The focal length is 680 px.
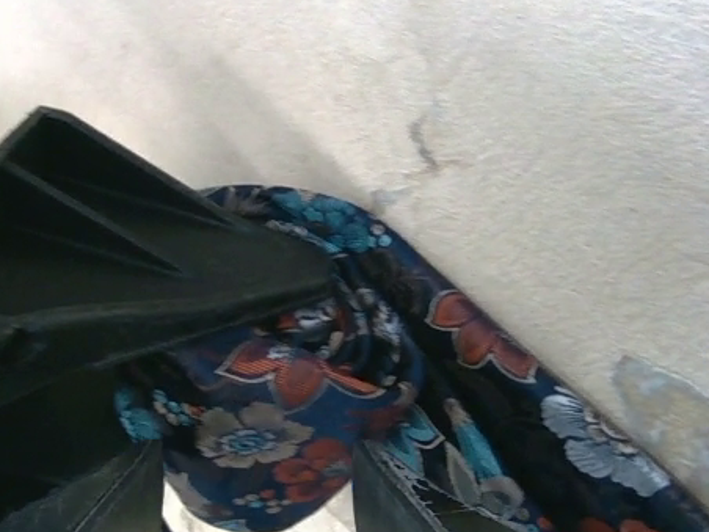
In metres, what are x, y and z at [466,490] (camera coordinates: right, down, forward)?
(0.025, 0.051, 0.157)

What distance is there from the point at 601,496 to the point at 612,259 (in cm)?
4.8

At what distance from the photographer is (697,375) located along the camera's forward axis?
130 mm

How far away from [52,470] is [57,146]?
78 millimetres

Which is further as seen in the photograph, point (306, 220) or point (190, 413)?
point (306, 220)

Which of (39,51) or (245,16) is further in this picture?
(39,51)

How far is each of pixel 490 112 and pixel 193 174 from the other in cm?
11.8

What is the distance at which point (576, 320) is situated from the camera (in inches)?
5.65

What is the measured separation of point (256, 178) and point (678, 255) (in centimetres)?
11.8

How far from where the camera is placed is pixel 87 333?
0.12 m

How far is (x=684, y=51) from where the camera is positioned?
0.385 ft

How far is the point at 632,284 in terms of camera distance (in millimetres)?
133

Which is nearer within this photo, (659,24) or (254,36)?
(659,24)

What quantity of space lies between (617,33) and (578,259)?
0.137ft

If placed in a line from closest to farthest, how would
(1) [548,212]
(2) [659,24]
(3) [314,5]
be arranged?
(2) [659,24], (1) [548,212], (3) [314,5]

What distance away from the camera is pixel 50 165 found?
15.1 centimetres

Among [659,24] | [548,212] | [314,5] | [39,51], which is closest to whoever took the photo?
[659,24]

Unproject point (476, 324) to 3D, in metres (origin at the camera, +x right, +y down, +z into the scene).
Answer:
(0.026, 0.013, 0.157)

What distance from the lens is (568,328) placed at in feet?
0.48

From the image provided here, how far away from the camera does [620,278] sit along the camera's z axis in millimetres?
135

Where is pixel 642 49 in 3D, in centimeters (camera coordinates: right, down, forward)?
(4.7, -3.6, 12.2)

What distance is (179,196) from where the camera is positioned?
0.16 metres

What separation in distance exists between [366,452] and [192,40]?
0.14 meters
